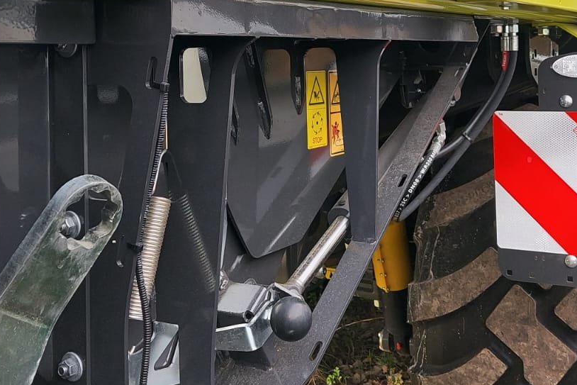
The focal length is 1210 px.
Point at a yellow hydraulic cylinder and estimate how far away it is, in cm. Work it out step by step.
Pixel: (392, 259)
Edge pixels: (390, 292), (397, 220)
Span in pixels = √((397 − 390)² + (292 − 220)²) = 72 px
Physical span ≈ 18.5 cm
Distance from the camera = focal length × physical span ÷ span in pixels = 1210 × 18.5 ÷ 72 = 310.9 cm
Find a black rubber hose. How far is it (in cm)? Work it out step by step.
Pixel: (467, 133)
Edge pixels: (400, 219), (516, 52)
Span in pixels = √((516 − 400)² + (219 − 52)²) = 203 px
Physical span ≈ 42.6 cm
Distance from the camera = focal length × physical span ÷ span in pixels = 1210 × 42.6 ÷ 203 = 253.9 cm
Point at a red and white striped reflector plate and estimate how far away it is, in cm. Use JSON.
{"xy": [570, 183], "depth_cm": 221.5}
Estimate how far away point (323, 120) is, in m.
2.144
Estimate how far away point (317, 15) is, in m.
1.850
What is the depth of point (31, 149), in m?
1.715
